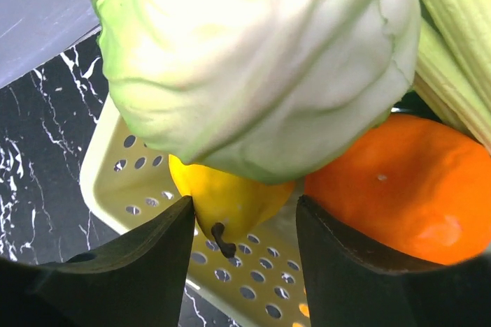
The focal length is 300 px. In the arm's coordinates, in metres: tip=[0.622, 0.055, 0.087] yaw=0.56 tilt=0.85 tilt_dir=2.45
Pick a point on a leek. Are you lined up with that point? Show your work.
Leek: at (483, 96)
Going straight down, the gripper lands at: (244, 201)
Gap right in the image ≈ 0.093 m
Gap up in the image ≈ 0.045 m
Image right, in the arm's axes = (cos(yaw), sin(yaw)) = (cos(0.56), sin(0.56)) = (0.847, 0.531)
Image up, in the arm's axes = (-sin(yaw), cos(yaw)) = (-0.531, 0.847)
Move = gap right × image right + gap up × image up = 0.093 × (0.847, 0.531) + 0.045 × (-0.531, 0.847) = (0.055, 0.087) m
New position = tip + move = (0.622, 0.055) + (0.055, 0.087) = (0.677, 0.142) m
Distance to move = √(0.055² + 0.087²) = 0.103 m
Lined up (within 0.02 m)? 0.103 ≥ 0.02, so no
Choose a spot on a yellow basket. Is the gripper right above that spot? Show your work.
Yellow basket: at (130, 176)
Going straight down, the gripper lands at: (244, 201)
Gap right in the image ≈ -0.068 m
Gap up in the image ≈ 0.010 m
Image right, in the arm's axes = (cos(yaw), sin(yaw)) = (cos(0.56), sin(0.56)) = (0.847, 0.531)
Image up, in the arm's axes = (-sin(yaw), cos(yaw)) = (-0.531, 0.847)
Move = gap right × image right + gap up × image up = -0.068 × (0.847, 0.531) + 0.010 × (-0.531, 0.847) = (-0.063, -0.028) m
New position = tip + move = (0.622, 0.055) + (-0.063, -0.028) = (0.559, 0.027) m
Distance to move = √((-0.063)² + (-0.028)²) = 0.069 m
Lined up (within 0.02 m)? 0.069 ≥ 0.02, so no
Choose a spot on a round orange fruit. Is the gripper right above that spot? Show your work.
Round orange fruit: at (413, 187)
Going straight down, the gripper lands at: (244, 201)
Gap right in the image ≈ 0.073 m
Gap up in the image ≈ 0.011 m
Image right, in the arm's axes = (cos(yaw), sin(yaw)) = (cos(0.56), sin(0.56)) = (0.847, 0.531)
Image up, in the arm's axes = (-sin(yaw), cos(yaw)) = (-0.531, 0.847)
Move = gap right × image right + gap up × image up = 0.073 × (0.847, 0.531) + 0.011 × (-0.531, 0.847) = (0.056, 0.048) m
New position = tip + move = (0.622, 0.055) + (0.056, 0.048) = (0.678, 0.103) m
Distance to move = √(0.056² + 0.048²) = 0.074 m
Lined up (within 0.02 m)? 0.074 ≥ 0.02, so no
